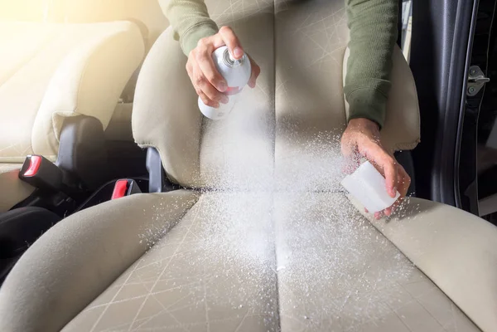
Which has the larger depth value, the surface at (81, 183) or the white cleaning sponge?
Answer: surface at (81, 183)
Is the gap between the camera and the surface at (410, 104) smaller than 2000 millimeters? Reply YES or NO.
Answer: YES
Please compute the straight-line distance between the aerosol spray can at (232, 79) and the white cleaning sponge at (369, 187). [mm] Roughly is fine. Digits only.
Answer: 296
